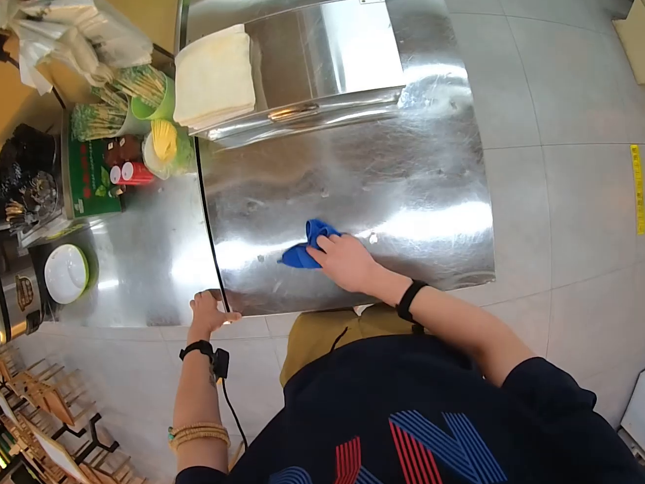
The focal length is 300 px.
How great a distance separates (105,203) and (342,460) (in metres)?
0.810

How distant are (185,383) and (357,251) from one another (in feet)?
1.301

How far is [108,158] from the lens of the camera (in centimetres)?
60.5

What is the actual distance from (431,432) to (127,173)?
2.543 feet

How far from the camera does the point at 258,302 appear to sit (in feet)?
2.327

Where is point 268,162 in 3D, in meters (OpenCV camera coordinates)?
(-0.121, -0.173, 0.643)

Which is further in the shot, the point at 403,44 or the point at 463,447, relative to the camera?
the point at 403,44

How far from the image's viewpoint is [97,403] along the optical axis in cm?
201.0

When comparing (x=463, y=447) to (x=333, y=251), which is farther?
(x=333, y=251)

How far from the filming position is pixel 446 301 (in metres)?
0.449

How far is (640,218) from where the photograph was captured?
1139 mm

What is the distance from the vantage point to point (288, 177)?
0.643 meters

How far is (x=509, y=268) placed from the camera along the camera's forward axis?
4.112ft

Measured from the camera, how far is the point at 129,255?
6.556 feet

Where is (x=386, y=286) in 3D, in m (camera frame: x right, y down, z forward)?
(0.114, 0.080, 0.532)

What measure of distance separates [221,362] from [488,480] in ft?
1.689

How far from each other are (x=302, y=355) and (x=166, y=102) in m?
0.615

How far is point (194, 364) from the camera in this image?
46.7cm

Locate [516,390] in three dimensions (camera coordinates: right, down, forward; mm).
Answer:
(207, 164, 250)

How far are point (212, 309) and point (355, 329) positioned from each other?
322mm
